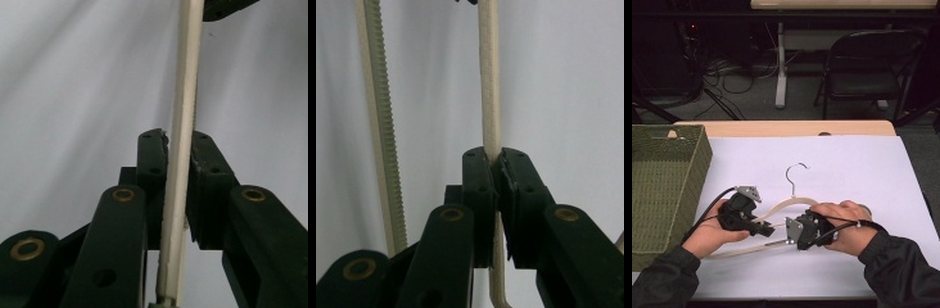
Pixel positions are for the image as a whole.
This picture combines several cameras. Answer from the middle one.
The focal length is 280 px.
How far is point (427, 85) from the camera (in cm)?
16.5
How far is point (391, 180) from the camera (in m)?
0.146
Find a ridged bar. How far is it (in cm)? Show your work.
Pixel: (380, 129)
Endpoints: (370, 128), (393, 125)
Size in the image = sqrt((393 - 370)^2 + (128 - 125)^2) = 23 px
True size: about 1.2 cm
Depth = focal length * true size / size in the image = 280 * 1.2 / 23 = 14.6 cm
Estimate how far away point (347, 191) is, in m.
0.142
